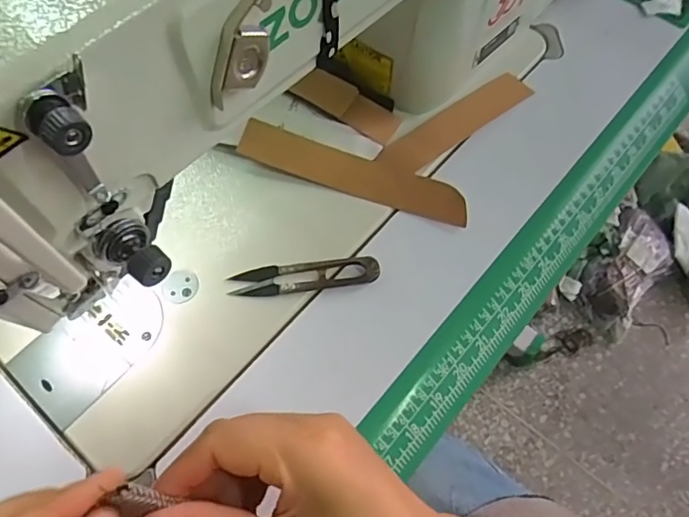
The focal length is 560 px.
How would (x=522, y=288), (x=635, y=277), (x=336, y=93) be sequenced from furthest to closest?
(x=635, y=277)
(x=336, y=93)
(x=522, y=288)

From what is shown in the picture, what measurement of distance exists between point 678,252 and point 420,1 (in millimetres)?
1012

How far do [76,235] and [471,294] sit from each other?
243 mm

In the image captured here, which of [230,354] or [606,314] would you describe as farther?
[606,314]

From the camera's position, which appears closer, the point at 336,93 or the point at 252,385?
the point at 252,385

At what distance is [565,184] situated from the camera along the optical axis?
41.3cm

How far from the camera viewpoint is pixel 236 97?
0.256 metres

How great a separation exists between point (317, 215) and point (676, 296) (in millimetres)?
1032

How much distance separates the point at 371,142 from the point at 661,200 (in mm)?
989

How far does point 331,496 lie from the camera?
0.719 ft

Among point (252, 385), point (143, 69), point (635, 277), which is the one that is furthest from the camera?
point (635, 277)

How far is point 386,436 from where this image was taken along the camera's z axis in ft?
1.120

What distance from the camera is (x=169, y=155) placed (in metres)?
0.255

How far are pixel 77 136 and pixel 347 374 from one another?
0.223m

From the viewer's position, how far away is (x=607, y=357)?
1110 mm

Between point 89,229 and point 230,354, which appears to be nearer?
point 89,229

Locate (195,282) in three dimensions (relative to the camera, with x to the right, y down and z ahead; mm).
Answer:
(-103, 17, 385)

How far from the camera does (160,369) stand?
363 millimetres

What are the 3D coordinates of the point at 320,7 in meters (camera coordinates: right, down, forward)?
(-0.011, -0.116, 0.260)

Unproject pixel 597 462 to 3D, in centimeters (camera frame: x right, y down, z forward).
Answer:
(46.0, 37.2, 102.1)

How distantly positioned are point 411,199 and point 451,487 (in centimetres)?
24.2

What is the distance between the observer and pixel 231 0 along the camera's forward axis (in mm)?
220

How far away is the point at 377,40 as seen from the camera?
0.402 metres
